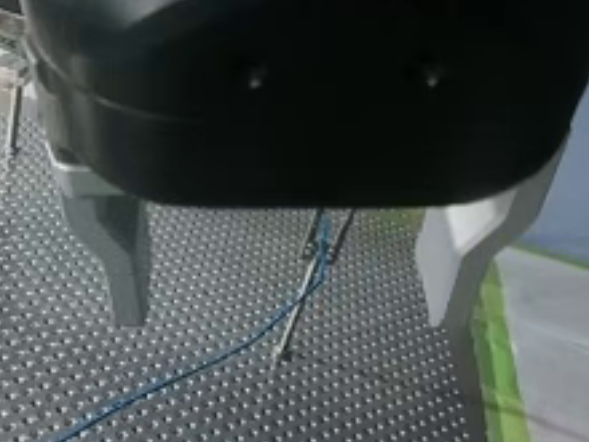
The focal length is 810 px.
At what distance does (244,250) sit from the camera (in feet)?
2.924

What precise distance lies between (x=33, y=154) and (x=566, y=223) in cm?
77.2

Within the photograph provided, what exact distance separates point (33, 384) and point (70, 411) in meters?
0.039

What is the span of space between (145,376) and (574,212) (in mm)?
817

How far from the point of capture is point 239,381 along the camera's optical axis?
695 millimetres

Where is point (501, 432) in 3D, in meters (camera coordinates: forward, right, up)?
(0.747, 0.188, -0.193)

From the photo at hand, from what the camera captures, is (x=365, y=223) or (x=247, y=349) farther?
(x=365, y=223)

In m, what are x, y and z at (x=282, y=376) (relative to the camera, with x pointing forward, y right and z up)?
(0.718, -0.010, -0.138)

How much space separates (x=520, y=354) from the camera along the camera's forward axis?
88.0cm

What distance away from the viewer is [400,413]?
0.724 meters

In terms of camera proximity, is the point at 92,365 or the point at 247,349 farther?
the point at 247,349

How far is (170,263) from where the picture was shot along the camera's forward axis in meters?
0.821

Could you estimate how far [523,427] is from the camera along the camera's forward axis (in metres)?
0.767

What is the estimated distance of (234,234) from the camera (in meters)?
0.914

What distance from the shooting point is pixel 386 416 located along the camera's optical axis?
2.349 ft

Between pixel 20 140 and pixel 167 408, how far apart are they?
0.456m

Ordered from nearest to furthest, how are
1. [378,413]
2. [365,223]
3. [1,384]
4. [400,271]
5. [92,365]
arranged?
[1,384] → [92,365] → [378,413] → [400,271] → [365,223]
